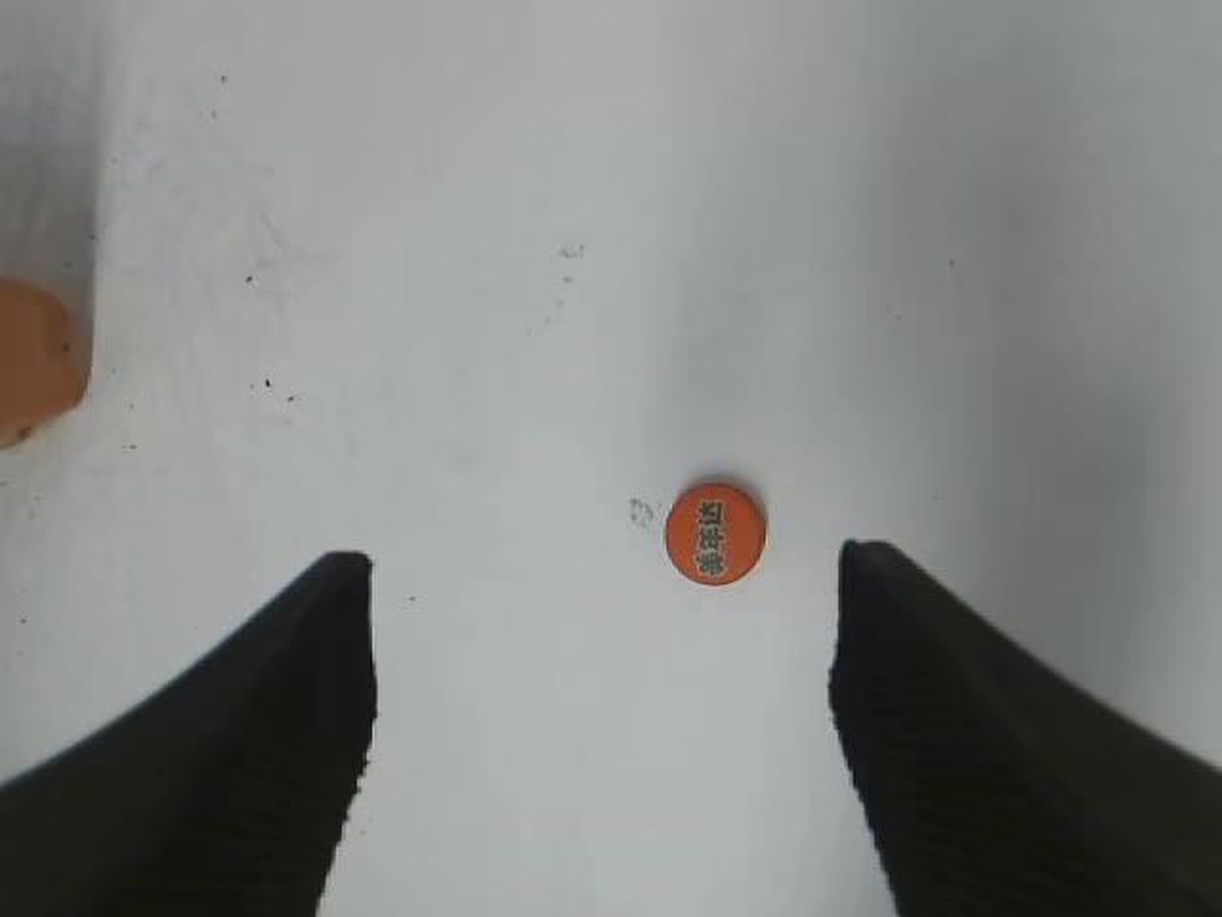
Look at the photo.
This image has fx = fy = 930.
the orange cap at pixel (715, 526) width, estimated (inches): 1.1
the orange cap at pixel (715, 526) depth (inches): 10.6
